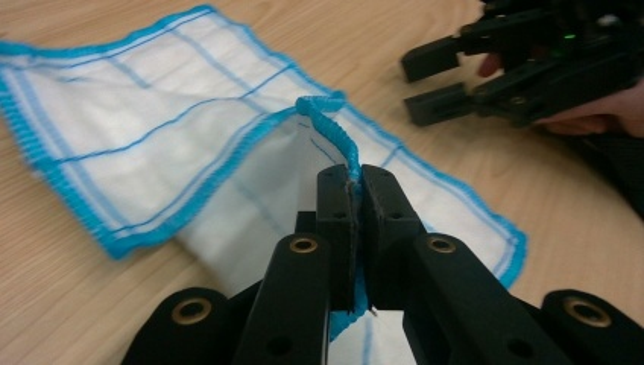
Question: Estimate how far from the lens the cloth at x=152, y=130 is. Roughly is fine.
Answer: 6 in

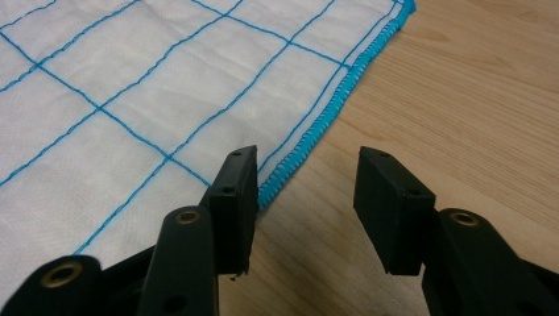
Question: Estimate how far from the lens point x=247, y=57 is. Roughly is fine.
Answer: 6 in

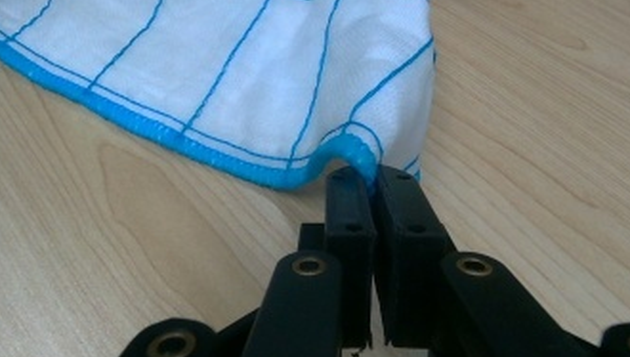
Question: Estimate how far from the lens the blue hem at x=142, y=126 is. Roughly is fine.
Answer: 6 in

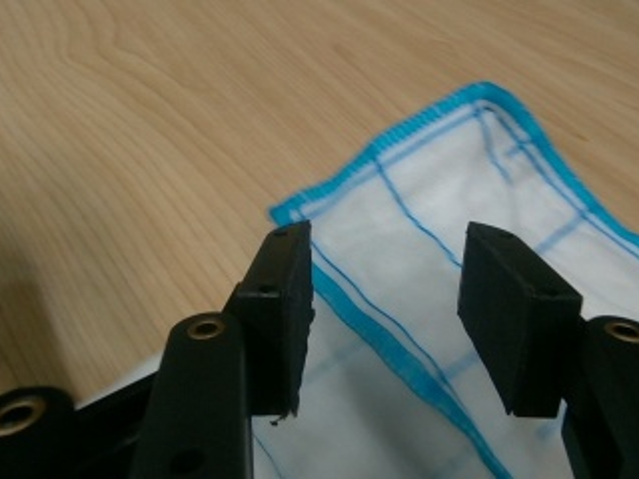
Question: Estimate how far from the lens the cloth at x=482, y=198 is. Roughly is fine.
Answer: 8 in

